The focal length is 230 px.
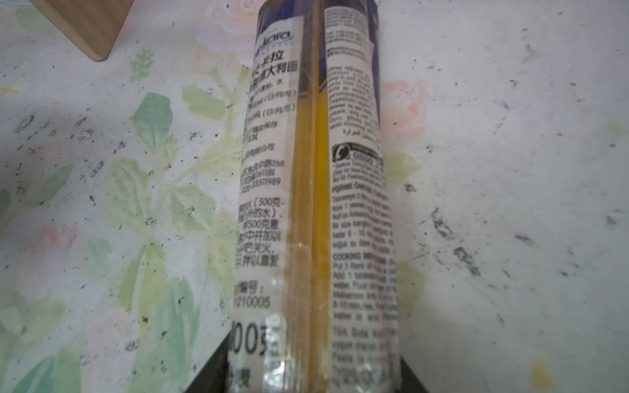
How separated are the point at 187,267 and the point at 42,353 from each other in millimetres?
87

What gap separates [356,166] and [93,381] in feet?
0.514

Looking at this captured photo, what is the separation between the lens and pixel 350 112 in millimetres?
99

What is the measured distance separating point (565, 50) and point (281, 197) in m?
0.182

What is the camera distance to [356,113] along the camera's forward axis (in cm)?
10.0

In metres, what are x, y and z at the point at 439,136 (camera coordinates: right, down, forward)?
(0.067, -0.030, 0.130)

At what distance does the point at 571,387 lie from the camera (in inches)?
3.33

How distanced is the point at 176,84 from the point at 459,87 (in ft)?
0.634

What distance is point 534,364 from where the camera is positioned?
0.290 feet

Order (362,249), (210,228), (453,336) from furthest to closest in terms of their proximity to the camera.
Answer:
(210,228) → (453,336) → (362,249)

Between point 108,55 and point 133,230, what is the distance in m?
0.170

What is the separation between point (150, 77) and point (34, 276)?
0.148 metres

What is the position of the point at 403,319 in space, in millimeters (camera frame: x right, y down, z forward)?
(38, 50, 99)

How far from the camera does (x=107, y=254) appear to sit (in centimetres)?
12.8

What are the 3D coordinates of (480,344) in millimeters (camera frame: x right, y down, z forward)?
(66, 56, 92)

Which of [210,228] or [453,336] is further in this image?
[210,228]

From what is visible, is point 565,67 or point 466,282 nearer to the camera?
point 466,282

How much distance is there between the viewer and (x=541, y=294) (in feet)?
0.318

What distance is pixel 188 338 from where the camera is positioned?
0.346ft

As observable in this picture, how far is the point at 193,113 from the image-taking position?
161 mm

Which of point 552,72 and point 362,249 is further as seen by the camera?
point 552,72

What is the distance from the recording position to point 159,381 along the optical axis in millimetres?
100

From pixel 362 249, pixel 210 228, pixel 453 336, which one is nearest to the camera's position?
pixel 362 249
